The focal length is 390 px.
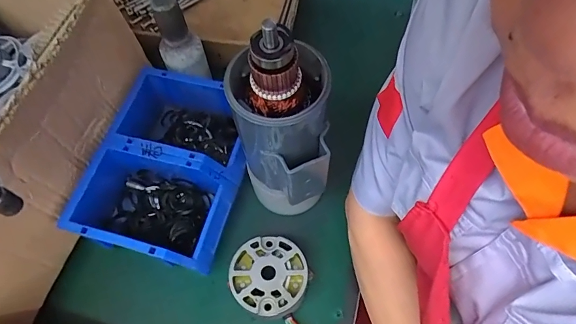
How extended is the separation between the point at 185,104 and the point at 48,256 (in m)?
0.233

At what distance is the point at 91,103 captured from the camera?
1.415ft

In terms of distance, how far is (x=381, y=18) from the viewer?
615mm

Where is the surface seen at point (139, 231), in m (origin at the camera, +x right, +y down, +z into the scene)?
(-0.168, 0.079, 0.445)

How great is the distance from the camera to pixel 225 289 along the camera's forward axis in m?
0.427

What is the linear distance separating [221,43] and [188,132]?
0.134 meters

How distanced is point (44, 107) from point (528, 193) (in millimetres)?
398

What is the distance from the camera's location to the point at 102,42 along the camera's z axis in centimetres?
43.1

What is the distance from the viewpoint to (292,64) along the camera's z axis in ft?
0.891

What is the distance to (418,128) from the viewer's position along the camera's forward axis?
278 millimetres

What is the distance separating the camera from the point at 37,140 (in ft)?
1.206

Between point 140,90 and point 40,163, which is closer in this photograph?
point 40,163

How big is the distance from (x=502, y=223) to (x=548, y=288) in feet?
0.152

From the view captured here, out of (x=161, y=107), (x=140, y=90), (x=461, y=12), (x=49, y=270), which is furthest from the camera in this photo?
(x=161, y=107)

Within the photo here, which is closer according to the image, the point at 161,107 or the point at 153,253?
the point at 153,253

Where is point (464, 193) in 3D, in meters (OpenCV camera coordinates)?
(0.110, 0.020, 0.243)

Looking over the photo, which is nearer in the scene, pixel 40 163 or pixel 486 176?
pixel 486 176

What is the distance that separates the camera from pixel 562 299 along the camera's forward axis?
0.204 m

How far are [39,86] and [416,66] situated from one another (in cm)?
32.4

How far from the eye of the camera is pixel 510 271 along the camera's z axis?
25.5 cm

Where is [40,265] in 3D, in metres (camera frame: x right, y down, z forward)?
(-0.253, 0.106, 0.403)

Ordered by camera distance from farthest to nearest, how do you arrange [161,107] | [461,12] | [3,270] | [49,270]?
[161,107]
[49,270]
[3,270]
[461,12]

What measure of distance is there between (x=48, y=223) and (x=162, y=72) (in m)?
0.207
